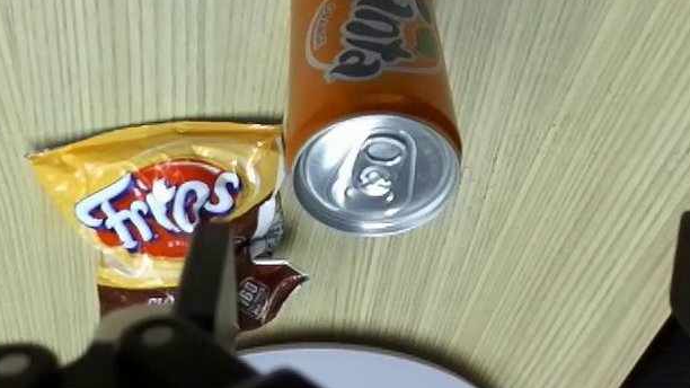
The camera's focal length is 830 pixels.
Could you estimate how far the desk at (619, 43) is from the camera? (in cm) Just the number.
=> 35
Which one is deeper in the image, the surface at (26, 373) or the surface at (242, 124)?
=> surface at (242, 124)
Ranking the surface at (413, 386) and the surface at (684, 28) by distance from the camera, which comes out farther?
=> surface at (413, 386)
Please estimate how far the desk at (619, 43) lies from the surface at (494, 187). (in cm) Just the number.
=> 9
